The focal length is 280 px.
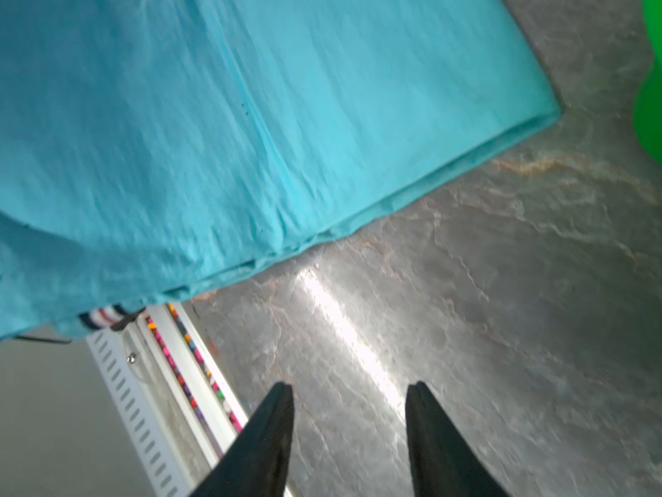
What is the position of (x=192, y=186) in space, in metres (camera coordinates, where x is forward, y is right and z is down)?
(0.199, -0.097, -0.041)

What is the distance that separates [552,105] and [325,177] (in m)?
0.140

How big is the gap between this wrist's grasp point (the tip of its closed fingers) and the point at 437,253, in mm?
117

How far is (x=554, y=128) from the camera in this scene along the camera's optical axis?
0.521 ft

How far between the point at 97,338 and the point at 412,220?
333 millimetres

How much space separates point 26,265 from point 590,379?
30.6 centimetres

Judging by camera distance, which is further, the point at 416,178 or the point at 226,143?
the point at 226,143

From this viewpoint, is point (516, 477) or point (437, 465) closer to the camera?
point (437, 465)

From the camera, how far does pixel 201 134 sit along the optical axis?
0.665 ft

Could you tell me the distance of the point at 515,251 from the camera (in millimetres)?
164

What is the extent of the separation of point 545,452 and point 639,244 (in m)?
0.120

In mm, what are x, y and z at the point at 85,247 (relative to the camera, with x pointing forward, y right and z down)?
(170, -144, -1)

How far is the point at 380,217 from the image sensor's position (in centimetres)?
19.4

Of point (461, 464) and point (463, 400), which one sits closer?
point (461, 464)

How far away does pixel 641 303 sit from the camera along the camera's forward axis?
0.142 m

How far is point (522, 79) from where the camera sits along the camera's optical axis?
152 millimetres

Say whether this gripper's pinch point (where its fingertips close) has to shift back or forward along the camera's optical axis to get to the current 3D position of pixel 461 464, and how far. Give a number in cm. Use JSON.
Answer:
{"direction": "back", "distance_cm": 3.5}

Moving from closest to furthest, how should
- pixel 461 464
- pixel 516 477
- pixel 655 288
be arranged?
pixel 461 464 → pixel 655 288 → pixel 516 477

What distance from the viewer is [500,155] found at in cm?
16.9

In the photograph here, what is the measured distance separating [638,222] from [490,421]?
133 mm

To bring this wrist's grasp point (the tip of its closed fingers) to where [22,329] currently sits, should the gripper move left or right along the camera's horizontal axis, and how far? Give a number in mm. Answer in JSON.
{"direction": "left", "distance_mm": 161}

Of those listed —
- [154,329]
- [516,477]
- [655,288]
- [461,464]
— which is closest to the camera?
[461,464]

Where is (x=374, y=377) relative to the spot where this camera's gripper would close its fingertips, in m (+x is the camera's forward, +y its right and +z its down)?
(0.097, 0.026, 0.034)

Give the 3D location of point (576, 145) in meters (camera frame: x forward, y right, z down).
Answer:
(0.155, 0.143, -0.056)

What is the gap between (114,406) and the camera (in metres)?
0.287

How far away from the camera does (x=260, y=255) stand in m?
0.203

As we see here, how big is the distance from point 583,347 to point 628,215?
7.2cm
